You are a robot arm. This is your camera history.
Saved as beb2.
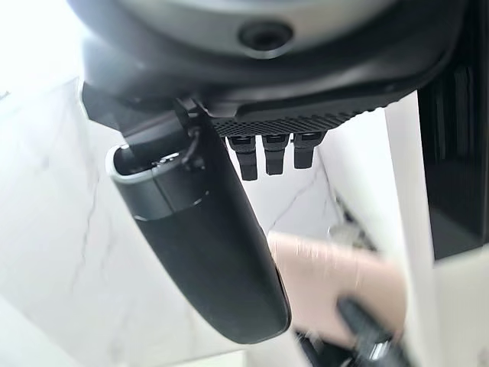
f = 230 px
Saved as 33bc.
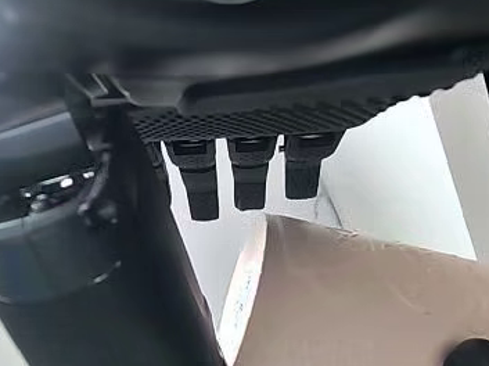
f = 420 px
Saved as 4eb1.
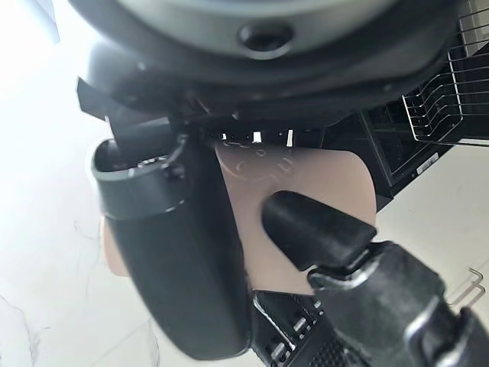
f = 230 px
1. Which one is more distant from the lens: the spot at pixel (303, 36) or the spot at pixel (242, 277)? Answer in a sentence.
The more distant is the spot at pixel (242, 277).
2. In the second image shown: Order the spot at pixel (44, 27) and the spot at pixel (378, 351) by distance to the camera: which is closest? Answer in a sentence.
Pretty sure it's the spot at pixel (44, 27).
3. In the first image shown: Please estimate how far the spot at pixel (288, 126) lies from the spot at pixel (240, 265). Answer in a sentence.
My estimate is 5.1 centimetres.
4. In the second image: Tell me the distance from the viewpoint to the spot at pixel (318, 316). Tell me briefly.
13.9 centimetres.
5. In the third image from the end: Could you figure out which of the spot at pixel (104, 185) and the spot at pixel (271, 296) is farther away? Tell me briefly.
Looks like the spot at pixel (104, 185).
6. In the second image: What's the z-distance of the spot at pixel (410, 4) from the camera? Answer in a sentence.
Its depth is about 5.2 centimetres.
